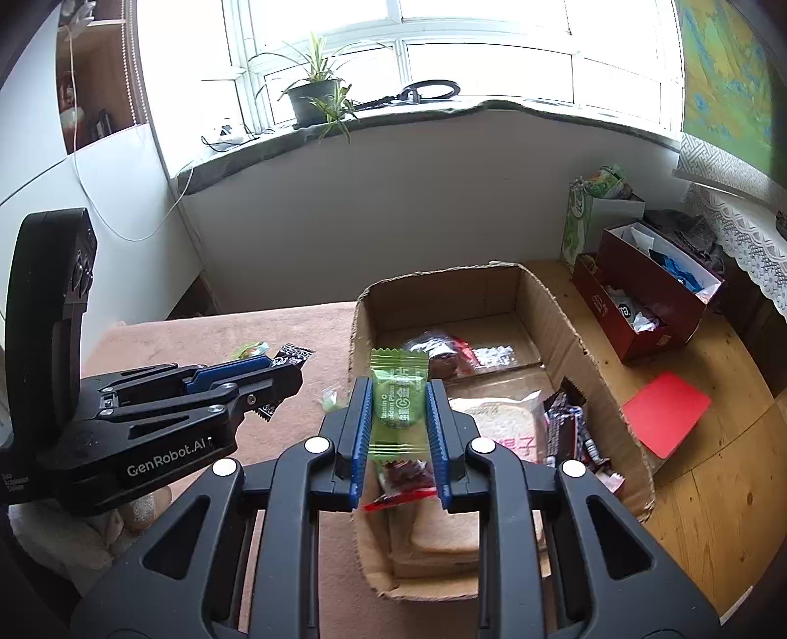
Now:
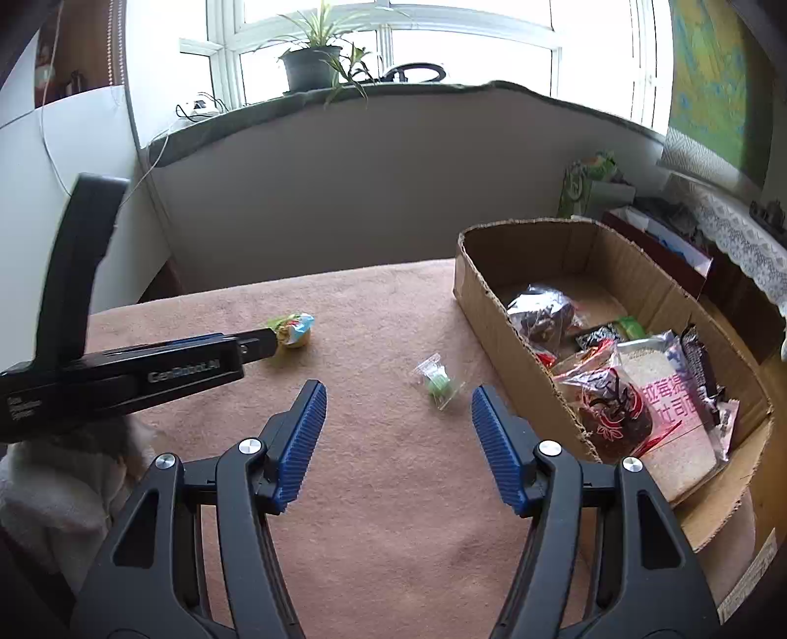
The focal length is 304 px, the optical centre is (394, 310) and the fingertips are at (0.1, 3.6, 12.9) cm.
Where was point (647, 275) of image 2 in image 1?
[555, 324]
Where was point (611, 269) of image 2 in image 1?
[531, 312]
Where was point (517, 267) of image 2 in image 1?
[430, 311]
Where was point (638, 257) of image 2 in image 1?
[550, 305]
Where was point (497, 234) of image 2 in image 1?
[402, 285]
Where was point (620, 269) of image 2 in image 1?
[537, 314]
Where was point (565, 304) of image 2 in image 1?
[443, 354]
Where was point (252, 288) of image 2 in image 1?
[241, 317]
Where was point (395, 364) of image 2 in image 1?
[312, 386]
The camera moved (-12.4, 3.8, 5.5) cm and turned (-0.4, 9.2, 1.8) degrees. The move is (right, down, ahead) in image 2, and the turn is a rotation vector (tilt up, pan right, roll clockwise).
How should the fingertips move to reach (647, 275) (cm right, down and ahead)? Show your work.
Match in image 1: (555, 324)
Lens distortion: too large to triangulate
Depth by eye ≈ 19.8 cm
Right of the camera ≈ 22.3 cm
Down from the camera ≈ -3.1 cm
From the fingertips = (right, down, depth) − fingertips = (22.3, -3.1, 19.8) − (0.1, 3.6, 12.9) = (22.2, -6.7, 6.9) cm
Between the fingers? no
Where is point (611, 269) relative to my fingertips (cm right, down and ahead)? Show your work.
Match in image 1: (531, 312)
Lens distortion: too large to triangulate
Depth by eye ≈ 24.1 cm
Right of the camera ≈ 21.2 cm
Down from the camera ≈ -4.1 cm
From the fingertips = (right, down, depth) − fingertips = (21.2, -4.1, 24.1) − (0.1, 3.6, 12.9) = (21.1, -7.7, 11.2) cm
Between the fingers? no
